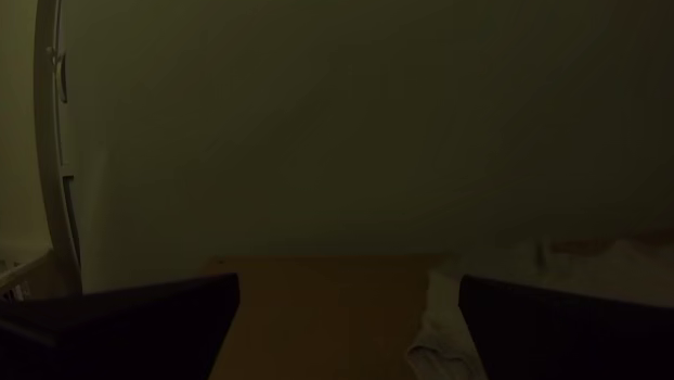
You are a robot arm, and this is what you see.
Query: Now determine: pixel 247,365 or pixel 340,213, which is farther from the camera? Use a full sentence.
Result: As for pixel 247,365 and pixel 340,213, the farther away is pixel 340,213.
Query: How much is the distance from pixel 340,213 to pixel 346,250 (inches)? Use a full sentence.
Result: Measured point to point, pixel 340,213 and pixel 346,250 are 2.5 in apart.
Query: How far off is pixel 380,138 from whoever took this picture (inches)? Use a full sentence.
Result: From the lens, pixel 380,138 is about 22.5 in away.
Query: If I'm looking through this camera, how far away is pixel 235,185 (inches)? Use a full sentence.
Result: The estimated depth of pixel 235,185 from the camera is 23.7 in.
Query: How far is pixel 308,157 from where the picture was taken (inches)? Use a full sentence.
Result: The z-distance from the camera to pixel 308,157 is 23.0 in.
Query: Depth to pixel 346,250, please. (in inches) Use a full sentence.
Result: The estimated depth of pixel 346,250 from the camera is 23.9 in.
